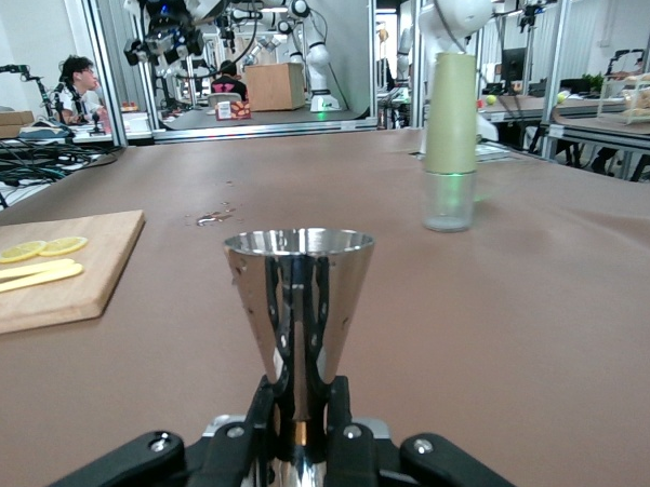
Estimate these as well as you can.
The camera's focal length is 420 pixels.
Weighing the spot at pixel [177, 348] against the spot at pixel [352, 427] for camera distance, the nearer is the spot at pixel [352, 427].
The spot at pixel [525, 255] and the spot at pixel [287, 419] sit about 44.7 centimeters from each other.
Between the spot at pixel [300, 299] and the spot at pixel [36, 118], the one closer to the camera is the spot at pixel [300, 299].
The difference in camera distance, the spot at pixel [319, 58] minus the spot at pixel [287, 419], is 262.4 centimeters.
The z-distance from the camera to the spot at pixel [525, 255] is 49.8 centimeters.
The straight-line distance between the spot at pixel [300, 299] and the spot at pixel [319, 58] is 292.1 centimeters.
